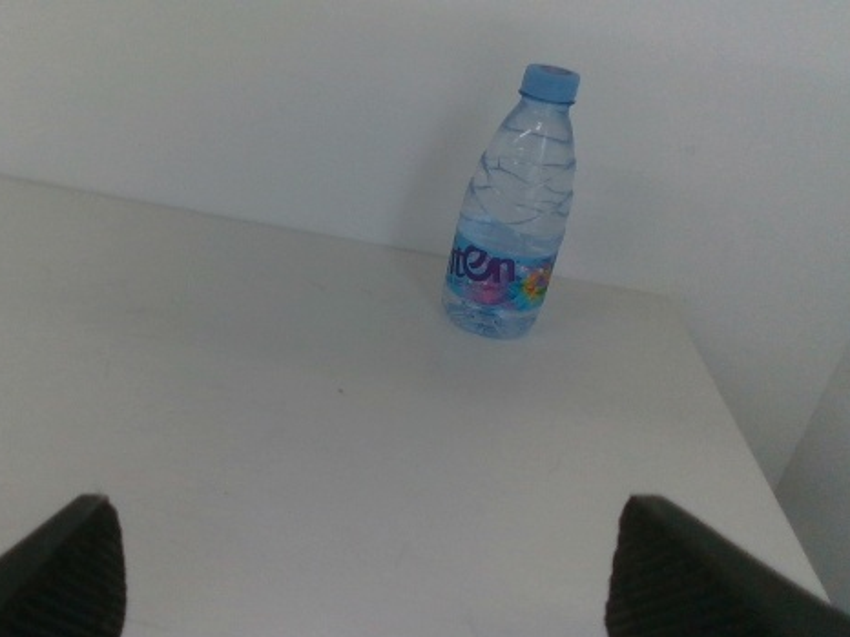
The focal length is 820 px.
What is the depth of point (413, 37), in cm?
57.7
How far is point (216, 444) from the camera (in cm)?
40.5
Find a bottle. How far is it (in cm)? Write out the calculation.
Location: (515, 210)
Opposite edges: (483, 335), (551, 66)
Span in the image = √((551 - 483)² + (335 - 66)²) = 277 px
Physical span ≈ 16.9 cm
Depth = focal length × physical span / span in the image = 820 × 16.9 / 277 = 50.0 cm
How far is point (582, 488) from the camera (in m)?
0.414
